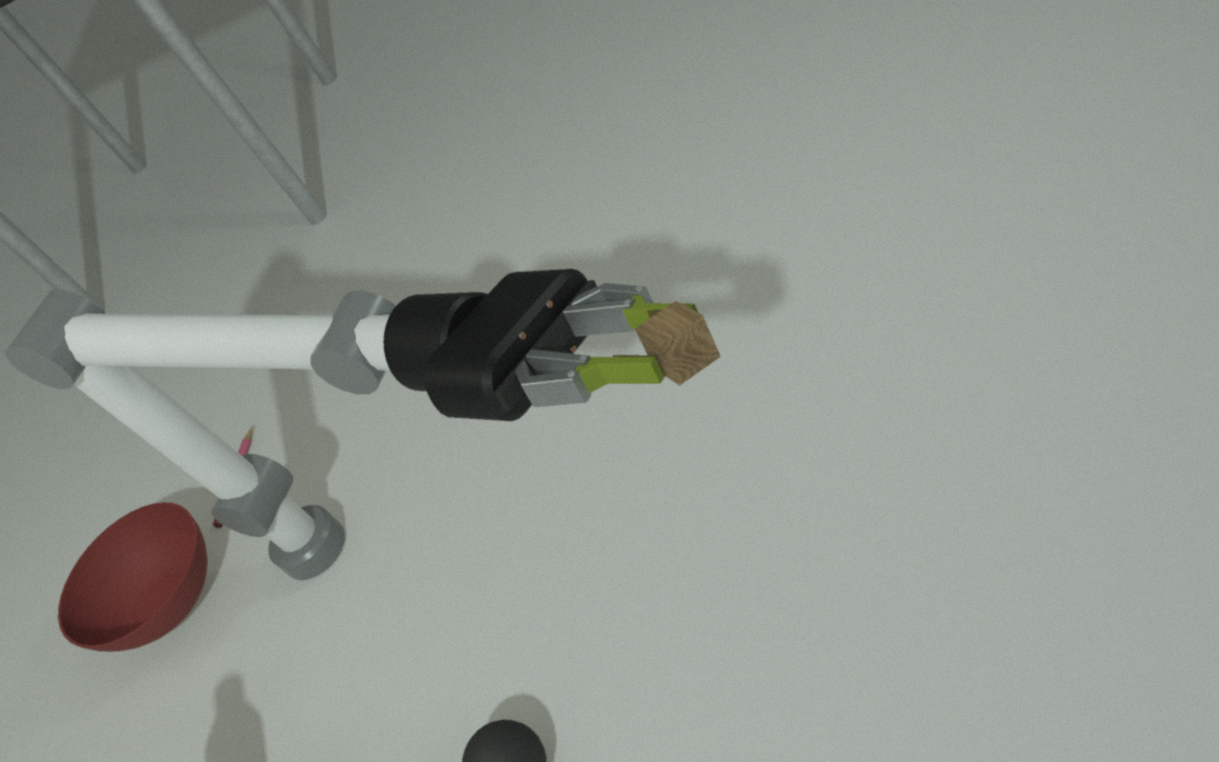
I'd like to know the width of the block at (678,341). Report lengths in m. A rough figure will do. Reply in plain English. It measures about 0.04 metres.
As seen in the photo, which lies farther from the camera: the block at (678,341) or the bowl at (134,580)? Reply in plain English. It would be the bowl.
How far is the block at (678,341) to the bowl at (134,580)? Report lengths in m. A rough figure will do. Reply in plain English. Just about 0.82 metres.
